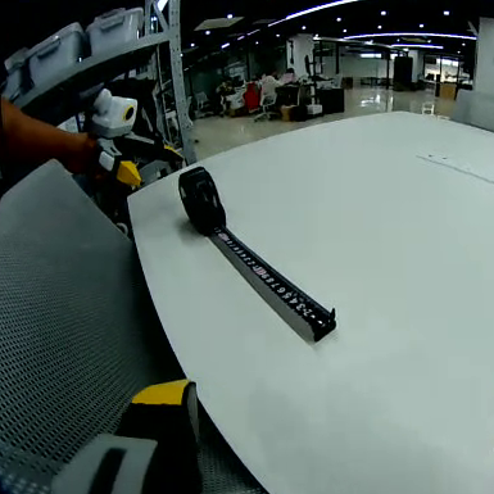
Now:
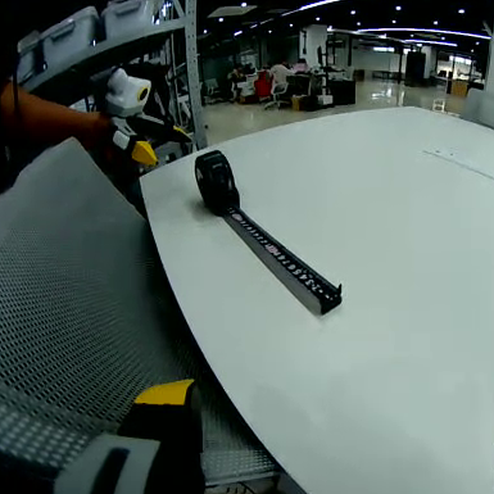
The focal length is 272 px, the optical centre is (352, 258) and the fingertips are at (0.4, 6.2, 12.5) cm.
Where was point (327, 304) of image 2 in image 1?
[321, 331]
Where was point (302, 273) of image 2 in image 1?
[292, 297]
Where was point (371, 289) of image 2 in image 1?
[367, 309]
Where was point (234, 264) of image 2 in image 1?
[221, 289]
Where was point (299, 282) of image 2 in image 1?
[289, 307]
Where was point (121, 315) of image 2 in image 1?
[107, 346]
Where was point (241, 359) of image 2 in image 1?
[232, 392]
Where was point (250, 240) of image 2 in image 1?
[237, 261]
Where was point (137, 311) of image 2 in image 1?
[124, 341]
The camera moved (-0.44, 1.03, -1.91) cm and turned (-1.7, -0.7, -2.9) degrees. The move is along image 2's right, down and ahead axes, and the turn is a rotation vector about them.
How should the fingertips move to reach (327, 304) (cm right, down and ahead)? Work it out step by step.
Same point in image 1: (321, 331)
Lens distortion: small
With the camera's turn undone = (321, 331) rotated by (1.7, 0.7, 2.9) degrees = (321, 321)
Parallax in y = 321 - 304 = 17 px
Pixels from centre = 321 - 258 = 63 px
Depth = (focal length × move down - pixels from centre × move ahead) / parallax = (272 × 1.03 - 63 × (-1.91)) / 17 = (280.16 - (-120.33)) / 17 = 400.49 / 17 = 23.6 cm
Right of the camera = (x - centre x) × depth / focal length = (327 - 352) × 23.6 / 272 = -2.2 cm
Down from the camera = (y - centre y) × depth / focal length = (304 - 258) × 23.6 / 272 = 4.0 cm
From the fingertips = (right, down, depth) - fingertips = (-2.2, 4.0, 23.6) - (0.4, 6.2, 12.5) = (-2.6, -2.2, 11.1) cm
Between the fingers? no
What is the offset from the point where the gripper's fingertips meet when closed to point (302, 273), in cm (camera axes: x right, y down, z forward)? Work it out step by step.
Same point in image 1: (292, 297)
Lens distortion: small
With the camera's turn undone = (292, 297) rotated by (1.7, 0.7, 2.9) degrees = (294, 286)
Parallax in y = 286 - 273 = 13 px
Pixels from centre = 286 - 258 = 28 px
Depth = (focal length × move down - pixels from centre × move ahead) / parallax = (272 × 1.03 - 28 × (-1.91)) / 13 = (280.16 - (-53.48)) / 13 = 333.64 / 13 = 25.7 cm
Right of the camera = (x - centre x) × depth / focal length = (302 - 352) × 25.7 / 272 = -4.7 cm
Down from the camera = (y - centre y) × depth / focal length = (273 - 258) × 25.7 / 272 = 1.4 cm
From the fingertips = (right, down, depth) - fingertips = (-4.7, 1.4, 25.7) - (0.4, 6.2, 12.5) = (-5.1, -4.8, 13.2) cm
Between the fingers? no
